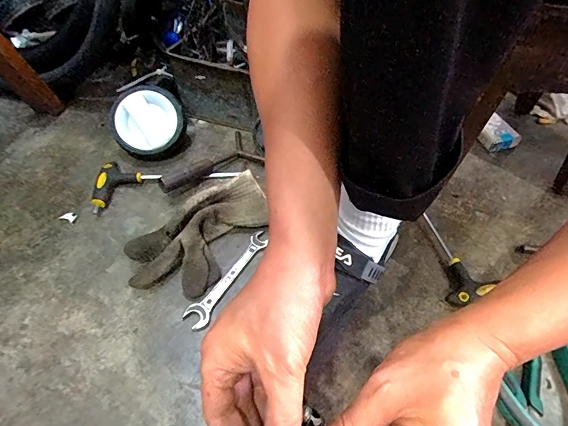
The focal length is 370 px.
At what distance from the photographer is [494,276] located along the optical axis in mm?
468

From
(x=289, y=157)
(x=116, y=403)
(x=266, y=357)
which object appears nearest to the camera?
(x=266, y=357)

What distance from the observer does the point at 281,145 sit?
0.899ft

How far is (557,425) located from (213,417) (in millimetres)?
351

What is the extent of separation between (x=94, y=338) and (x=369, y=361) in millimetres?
302

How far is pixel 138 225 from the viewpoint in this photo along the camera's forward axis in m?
0.513

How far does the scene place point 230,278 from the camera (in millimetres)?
461

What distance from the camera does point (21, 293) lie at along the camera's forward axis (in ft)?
1.470

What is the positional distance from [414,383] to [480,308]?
6.7cm

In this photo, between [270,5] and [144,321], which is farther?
[144,321]

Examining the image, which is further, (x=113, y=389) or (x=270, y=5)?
(x=113, y=389)

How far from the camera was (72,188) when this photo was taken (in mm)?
554

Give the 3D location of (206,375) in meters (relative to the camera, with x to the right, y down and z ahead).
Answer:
(-0.050, 0.105, 0.244)

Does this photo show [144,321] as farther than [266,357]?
Yes

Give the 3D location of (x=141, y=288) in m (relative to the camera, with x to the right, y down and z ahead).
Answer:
(-0.168, 0.090, 0.450)

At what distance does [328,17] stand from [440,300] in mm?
336

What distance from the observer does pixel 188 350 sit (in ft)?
1.340

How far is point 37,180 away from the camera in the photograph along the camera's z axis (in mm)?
558

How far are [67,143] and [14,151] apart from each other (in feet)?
0.247

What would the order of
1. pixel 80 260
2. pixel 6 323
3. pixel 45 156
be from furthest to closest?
1. pixel 45 156
2. pixel 80 260
3. pixel 6 323

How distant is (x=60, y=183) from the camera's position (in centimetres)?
55.8

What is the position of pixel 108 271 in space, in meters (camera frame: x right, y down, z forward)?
(-0.216, 0.073, 0.470)

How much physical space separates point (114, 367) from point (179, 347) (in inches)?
2.66
